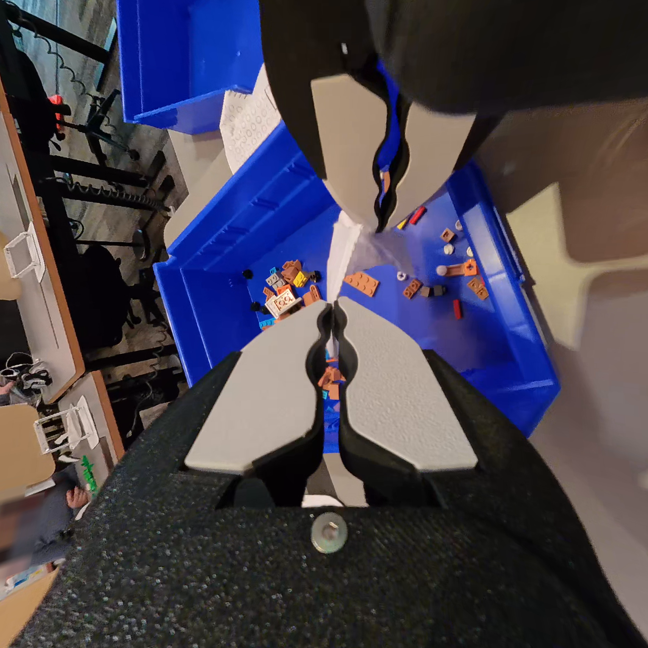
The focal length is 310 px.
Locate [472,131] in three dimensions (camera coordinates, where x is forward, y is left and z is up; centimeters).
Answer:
(12.2, -6.0, 7.8)

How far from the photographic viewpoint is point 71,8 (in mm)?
2607

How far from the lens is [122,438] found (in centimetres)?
133.6

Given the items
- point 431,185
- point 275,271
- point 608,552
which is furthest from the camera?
point 275,271

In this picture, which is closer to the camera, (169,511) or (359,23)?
(169,511)

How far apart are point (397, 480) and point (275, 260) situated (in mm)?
318

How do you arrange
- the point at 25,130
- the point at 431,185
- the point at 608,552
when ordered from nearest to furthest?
the point at 431,185, the point at 608,552, the point at 25,130

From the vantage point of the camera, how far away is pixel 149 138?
210.8cm

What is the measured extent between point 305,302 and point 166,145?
223.8 cm

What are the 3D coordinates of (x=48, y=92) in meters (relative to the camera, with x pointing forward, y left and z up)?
(3.231, 2.839, 2.383)

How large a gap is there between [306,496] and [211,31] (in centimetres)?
68.5

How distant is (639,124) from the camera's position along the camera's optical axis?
0.166 m

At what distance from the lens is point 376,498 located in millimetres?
309

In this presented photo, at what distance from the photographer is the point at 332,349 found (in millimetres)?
139

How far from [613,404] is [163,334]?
260.5cm

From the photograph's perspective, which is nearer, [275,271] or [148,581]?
[148,581]

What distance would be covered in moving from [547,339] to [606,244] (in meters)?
0.067

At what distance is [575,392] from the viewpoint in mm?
201

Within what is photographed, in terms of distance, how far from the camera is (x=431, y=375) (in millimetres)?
85

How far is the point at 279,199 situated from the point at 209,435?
9.28 inches

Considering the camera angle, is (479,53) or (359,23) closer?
(479,53)

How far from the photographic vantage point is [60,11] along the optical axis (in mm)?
2745

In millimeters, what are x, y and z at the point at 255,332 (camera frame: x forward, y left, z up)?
(379, 85, -11)
